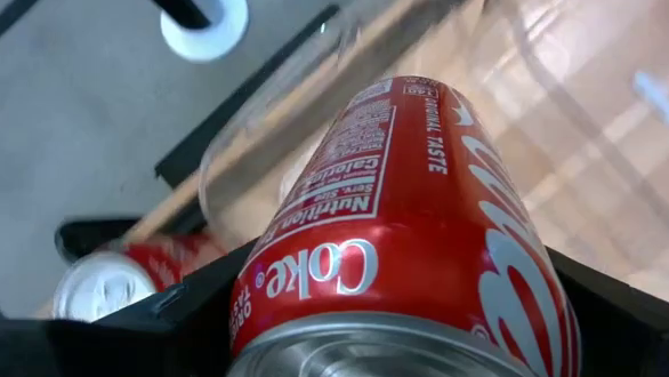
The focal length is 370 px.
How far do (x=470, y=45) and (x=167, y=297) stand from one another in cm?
29.5

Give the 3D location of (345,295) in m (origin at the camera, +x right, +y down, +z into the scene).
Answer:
(0.002, 0.018, 0.063)

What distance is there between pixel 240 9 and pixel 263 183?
1.089 m

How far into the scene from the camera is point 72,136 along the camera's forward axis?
1.273 metres

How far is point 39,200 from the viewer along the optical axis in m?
1.274

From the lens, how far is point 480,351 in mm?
58

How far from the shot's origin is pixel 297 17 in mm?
1199

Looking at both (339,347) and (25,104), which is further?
(25,104)

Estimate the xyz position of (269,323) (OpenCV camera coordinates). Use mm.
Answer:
(-12, 24, 67)

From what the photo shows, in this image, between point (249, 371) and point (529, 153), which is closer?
point (249, 371)

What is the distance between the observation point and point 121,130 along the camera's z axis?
124.8 centimetres

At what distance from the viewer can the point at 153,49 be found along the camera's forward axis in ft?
4.110

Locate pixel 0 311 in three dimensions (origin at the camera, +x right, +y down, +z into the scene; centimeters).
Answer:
(-113.3, 41.7, 126.2)

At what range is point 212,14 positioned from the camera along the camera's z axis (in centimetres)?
116.3

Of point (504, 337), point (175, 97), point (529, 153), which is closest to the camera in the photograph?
point (504, 337)

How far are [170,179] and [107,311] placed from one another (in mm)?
550

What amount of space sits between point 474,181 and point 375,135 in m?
0.030

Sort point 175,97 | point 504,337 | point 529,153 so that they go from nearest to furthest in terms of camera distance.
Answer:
point 504,337
point 529,153
point 175,97

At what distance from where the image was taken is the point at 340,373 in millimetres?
66

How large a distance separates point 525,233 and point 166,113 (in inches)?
52.14

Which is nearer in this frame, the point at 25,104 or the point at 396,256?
the point at 396,256

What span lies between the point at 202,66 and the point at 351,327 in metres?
1.315

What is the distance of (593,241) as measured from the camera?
0.273m
